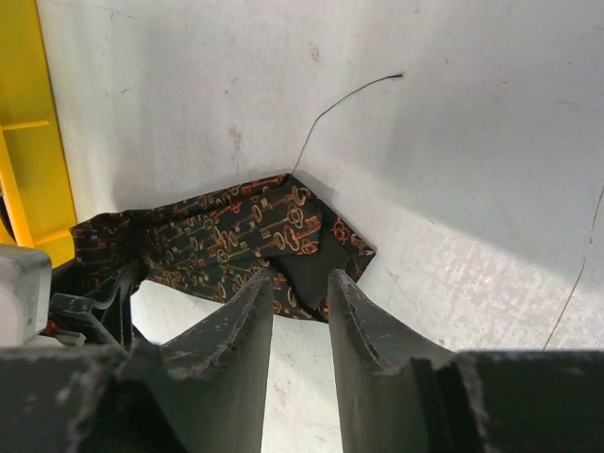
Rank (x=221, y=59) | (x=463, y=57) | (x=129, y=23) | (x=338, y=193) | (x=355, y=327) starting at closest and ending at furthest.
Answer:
(x=355, y=327) → (x=463, y=57) → (x=338, y=193) → (x=221, y=59) → (x=129, y=23)

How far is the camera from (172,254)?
29.2cm

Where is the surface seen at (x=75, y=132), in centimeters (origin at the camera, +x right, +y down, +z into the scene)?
(-21.0, -8.7, 37.4)

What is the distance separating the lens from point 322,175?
0.188 metres

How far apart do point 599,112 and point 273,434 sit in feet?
0.942

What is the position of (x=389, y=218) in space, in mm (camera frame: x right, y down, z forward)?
(37, -3, 171)

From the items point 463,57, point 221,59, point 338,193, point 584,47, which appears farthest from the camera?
point 221,59

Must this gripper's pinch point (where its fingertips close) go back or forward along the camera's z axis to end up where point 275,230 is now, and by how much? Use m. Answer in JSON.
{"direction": "forward", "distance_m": 0.059}

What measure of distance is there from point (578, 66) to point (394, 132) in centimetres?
6.1

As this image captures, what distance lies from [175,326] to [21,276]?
0.669 feet

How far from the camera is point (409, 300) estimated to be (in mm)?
177

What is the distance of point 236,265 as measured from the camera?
0.243 m

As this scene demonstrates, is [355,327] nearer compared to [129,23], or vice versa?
[355,327]

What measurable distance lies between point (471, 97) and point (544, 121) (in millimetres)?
23

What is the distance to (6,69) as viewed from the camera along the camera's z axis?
1.117 feet

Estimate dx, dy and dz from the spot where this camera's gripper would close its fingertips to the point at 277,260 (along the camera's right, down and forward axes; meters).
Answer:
(-0.012, 0.000, 0.068)

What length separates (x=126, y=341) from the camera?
30.1cm

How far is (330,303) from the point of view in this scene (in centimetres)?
13.1

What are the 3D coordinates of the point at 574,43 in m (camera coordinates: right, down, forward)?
(0.075, -0.050, 0.111)

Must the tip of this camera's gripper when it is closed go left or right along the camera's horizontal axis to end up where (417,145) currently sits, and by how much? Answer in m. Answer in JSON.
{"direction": "right", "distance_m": 0.044}

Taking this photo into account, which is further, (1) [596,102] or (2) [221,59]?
(2) [221,59]

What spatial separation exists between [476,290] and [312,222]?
7.5cm

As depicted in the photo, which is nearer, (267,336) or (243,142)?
(267,336)

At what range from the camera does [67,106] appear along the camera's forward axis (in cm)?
36.8

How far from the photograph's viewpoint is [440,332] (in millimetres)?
171

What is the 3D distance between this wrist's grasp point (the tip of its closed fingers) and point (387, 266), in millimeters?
49

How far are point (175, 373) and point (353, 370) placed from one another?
0.041 meters
